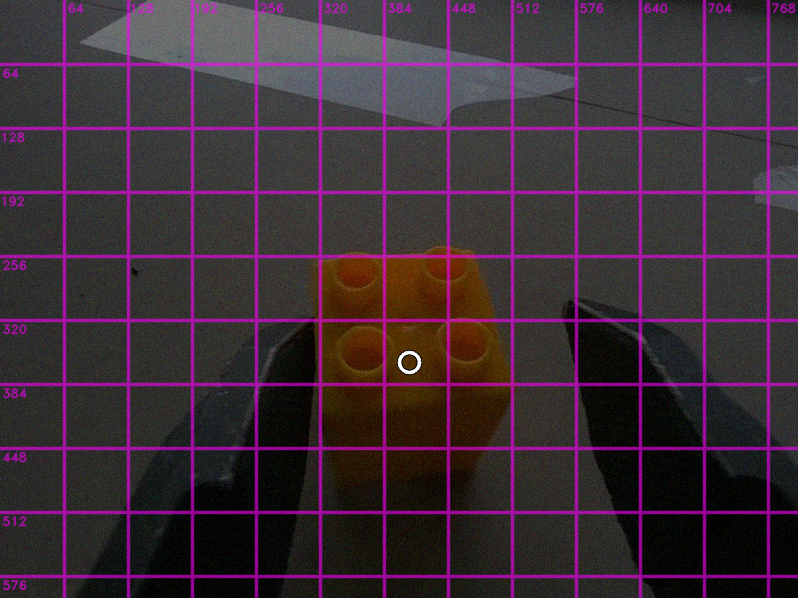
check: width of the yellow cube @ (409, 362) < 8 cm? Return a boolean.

true

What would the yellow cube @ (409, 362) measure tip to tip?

It's 4.6 cm long.

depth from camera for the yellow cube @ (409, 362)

The depth is 8.4 cm.

